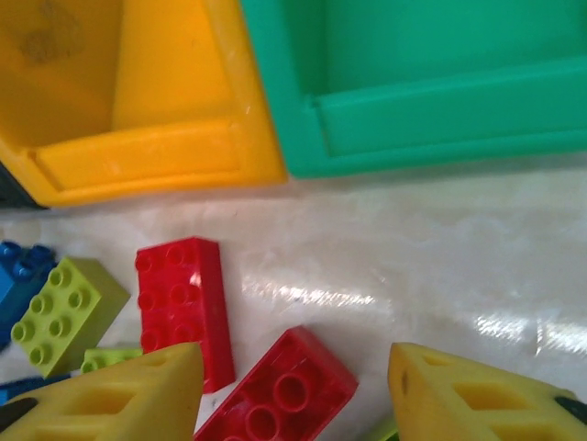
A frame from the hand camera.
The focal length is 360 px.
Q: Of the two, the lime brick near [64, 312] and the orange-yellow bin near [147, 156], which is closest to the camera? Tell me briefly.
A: Pretty sure it's the orange-yellow bin.
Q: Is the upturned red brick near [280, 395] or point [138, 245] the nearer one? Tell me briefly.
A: Closer: the upturned red brick near [280, 395]
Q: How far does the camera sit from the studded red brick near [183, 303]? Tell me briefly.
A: Roughly 149 mm.
